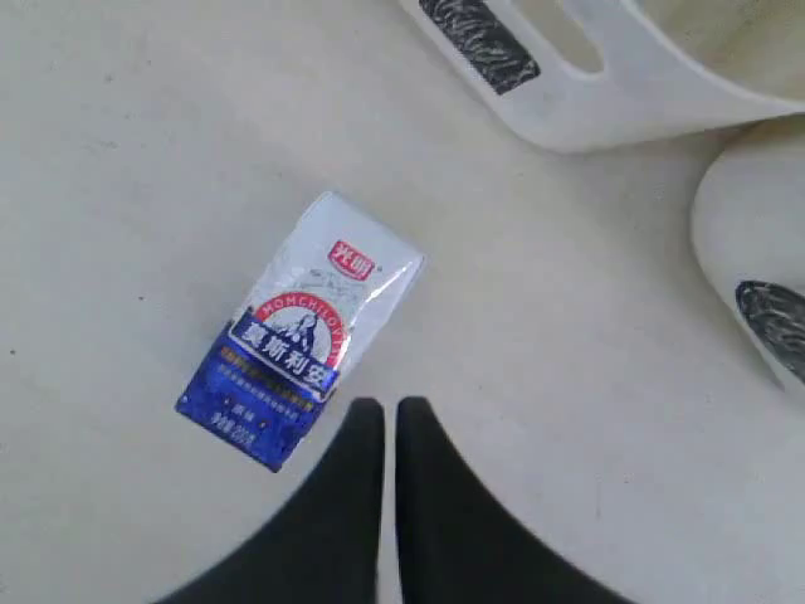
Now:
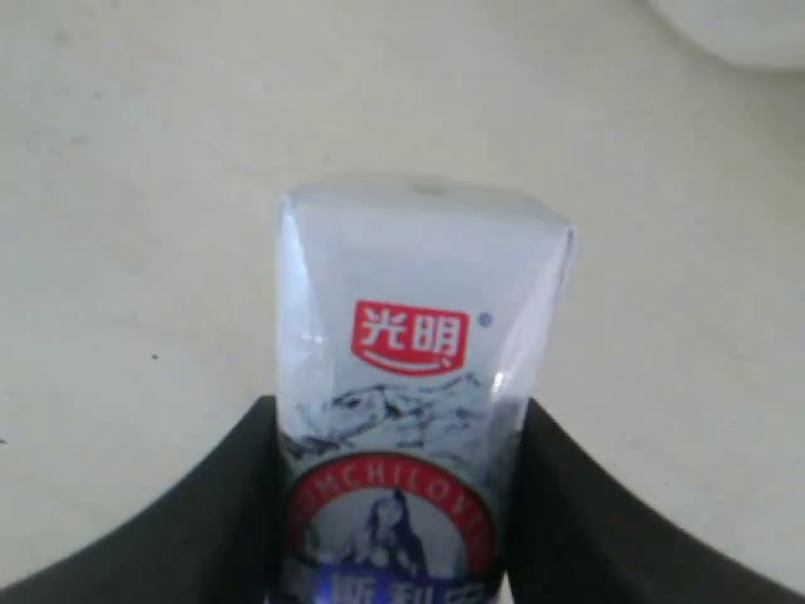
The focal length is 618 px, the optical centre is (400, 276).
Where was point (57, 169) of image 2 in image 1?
[89, 156]
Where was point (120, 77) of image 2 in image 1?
[145, 99]
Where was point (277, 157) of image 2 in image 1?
[247, 165]
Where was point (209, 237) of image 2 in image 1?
[192, 214]
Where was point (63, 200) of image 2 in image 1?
[90, 178]
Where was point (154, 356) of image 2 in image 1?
[139, 296]
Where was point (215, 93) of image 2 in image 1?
[210, 118]
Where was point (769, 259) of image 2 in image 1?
[566, 267]
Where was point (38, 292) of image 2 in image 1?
[60, 241]
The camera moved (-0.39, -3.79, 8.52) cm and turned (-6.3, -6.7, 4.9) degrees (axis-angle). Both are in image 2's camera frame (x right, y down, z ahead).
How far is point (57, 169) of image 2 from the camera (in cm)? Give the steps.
In image 1: (89, 156)
Lens distortion: small
Without the rotation = (89, 156) rotated by (6.3, 6.7, -4.9) degrees = (157, 115)
Parallax in x = 157 − 57 = 100 px
Pixels from centre = 157 − 400 = -243 px
Depth = (focal length × move right − pixels from centre × move ahead) ÷ parallax = (618 × (-0.39) − (-243) × 8.52) ÷ 100 = (-241.02 − (-2070.36)) ÷ 100 = 1829.34 ÷ 100 = 18.3 cm
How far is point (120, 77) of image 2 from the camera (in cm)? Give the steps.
In image 1: (145, 99)
Lens distortion: small
Without the rotation = (145, 99) rotated by (6.3, 6.7, -4.9) degrees = (202, 52)
Parallax in x = 202 − 120 = 82 px
Pixels from centre = 202 − 400 = -198 px
Depth = (focal length × move right − pixels from centre × move ahead) ÷ parallax = (618 × (-0.39) − (-198) × 8.52) ÷ 82 = (-241.02 − (-1686.96)) ÷ 82 = 1445.94 ÷ 82 = 17.6 cm
